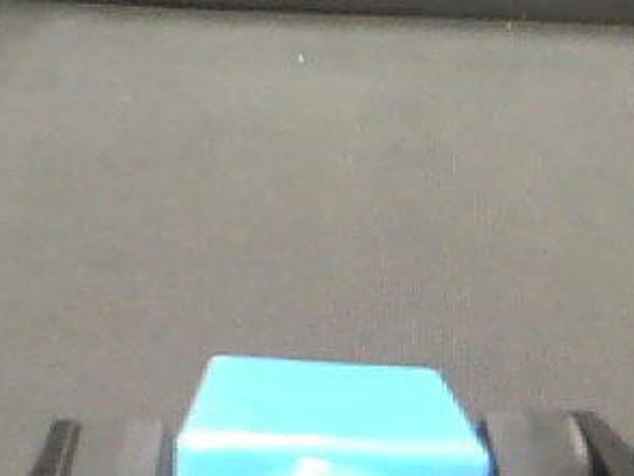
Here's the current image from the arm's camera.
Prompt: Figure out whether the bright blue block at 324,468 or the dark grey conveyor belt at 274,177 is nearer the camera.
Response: bright blue block

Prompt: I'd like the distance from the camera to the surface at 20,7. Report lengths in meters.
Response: 1.078

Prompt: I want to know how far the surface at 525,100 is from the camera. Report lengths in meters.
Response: 0.895

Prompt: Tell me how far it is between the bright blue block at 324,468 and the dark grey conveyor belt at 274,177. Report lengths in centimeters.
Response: 68.8

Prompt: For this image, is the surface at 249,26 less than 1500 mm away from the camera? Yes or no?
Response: Yes.

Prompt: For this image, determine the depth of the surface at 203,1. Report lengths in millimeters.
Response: 1078

